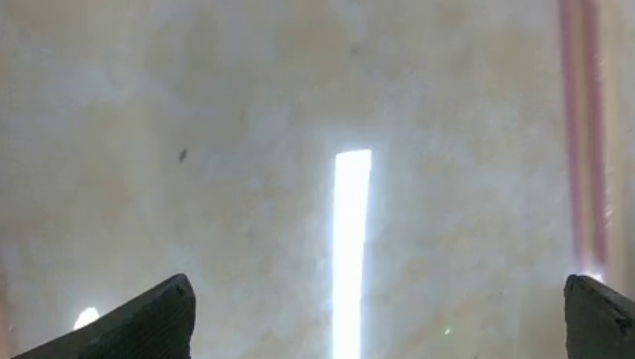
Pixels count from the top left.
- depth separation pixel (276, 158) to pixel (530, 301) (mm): 63
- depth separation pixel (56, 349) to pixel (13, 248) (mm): 145
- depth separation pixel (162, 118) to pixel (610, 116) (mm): 103
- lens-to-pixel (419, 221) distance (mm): 319
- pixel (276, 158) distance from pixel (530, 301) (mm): 174
